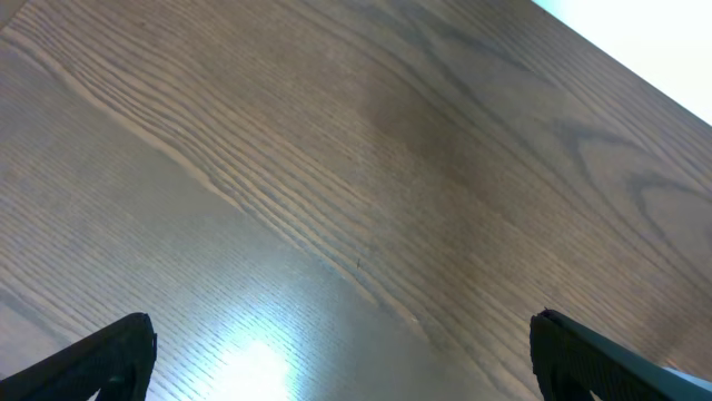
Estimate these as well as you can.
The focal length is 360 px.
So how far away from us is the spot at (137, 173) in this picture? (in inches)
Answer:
13.6 inches.
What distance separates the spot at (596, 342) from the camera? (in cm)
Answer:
7.0 centimeters.
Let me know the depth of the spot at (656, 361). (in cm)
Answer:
35.6 centimeters.
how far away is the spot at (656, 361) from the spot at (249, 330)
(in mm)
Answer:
402 millimeters.
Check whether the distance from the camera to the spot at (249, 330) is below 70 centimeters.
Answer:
Yes.
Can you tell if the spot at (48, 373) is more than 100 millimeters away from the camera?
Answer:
No.
